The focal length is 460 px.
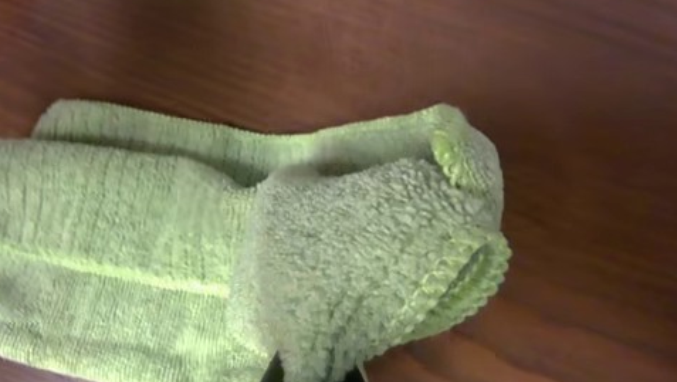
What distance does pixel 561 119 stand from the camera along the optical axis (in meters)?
0.240

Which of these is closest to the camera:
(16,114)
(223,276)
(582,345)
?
(223,276)

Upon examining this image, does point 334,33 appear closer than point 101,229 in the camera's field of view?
No

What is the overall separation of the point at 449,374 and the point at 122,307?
0.151 metres

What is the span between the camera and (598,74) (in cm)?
24.7

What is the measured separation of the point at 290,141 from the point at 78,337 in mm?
134

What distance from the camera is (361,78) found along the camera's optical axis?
0.243m

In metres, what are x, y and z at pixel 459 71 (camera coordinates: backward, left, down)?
(-0.245, -0.062, -0.061)

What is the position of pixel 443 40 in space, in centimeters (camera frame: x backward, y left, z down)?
(-25.0, -5.5, -7.9)

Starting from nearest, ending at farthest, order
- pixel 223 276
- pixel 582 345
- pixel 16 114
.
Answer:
pixel 223 276, pixel 582 345, pixel 16 114

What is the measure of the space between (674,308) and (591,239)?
0.155 ft

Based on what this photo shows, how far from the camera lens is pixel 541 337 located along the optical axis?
0.702 feet

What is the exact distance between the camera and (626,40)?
252 millimetres

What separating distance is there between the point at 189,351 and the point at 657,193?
23.4 cm

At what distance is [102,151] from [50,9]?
4.18 inches

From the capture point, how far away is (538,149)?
0.236 meters

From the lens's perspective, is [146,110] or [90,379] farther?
[146,110]

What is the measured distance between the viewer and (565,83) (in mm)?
245

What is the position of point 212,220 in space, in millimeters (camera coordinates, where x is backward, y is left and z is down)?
(-199, 56, 13)

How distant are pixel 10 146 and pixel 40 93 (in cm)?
5.3

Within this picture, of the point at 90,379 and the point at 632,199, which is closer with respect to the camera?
the point at 90,379

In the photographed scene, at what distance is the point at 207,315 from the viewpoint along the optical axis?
0.645ft

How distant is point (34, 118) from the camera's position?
9.20 inches
